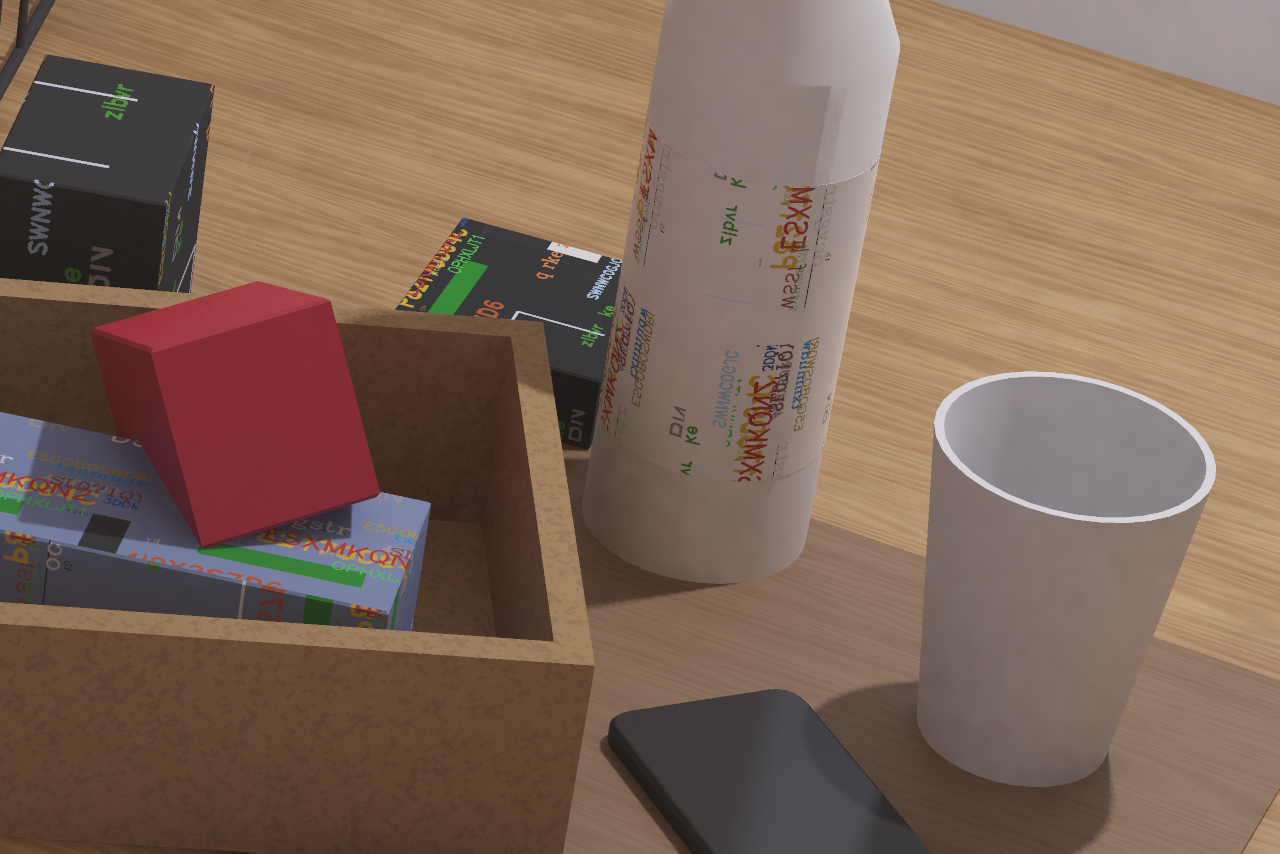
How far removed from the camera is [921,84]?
2.064 m

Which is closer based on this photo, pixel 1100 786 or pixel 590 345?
pixel 1100 786

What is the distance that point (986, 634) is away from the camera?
161.6 centimetres

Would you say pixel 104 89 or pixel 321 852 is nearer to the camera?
pixel 321 852

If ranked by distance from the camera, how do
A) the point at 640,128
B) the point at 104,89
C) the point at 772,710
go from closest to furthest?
1. the point at 772,710
2. the point at 104,89
3. the point at 640,128

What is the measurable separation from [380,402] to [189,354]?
14.9 cm

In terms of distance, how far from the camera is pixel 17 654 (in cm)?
151.1

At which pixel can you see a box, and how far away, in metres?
(104, 177), 1.720 metres

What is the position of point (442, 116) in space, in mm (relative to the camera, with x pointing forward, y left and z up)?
(1981, 75, 118)

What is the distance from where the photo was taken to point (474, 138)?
1.969 metres

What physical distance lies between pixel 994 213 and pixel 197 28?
0.315 meters

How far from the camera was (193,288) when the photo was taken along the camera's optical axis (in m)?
1.841

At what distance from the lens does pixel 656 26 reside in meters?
2.073

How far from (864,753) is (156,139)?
32.2cm

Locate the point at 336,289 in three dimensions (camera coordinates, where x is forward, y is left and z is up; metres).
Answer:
(1.856, 0.108, 0.049)

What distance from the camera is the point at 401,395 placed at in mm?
1698

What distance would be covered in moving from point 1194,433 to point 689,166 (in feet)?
0.590

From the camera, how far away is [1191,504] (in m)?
1.598
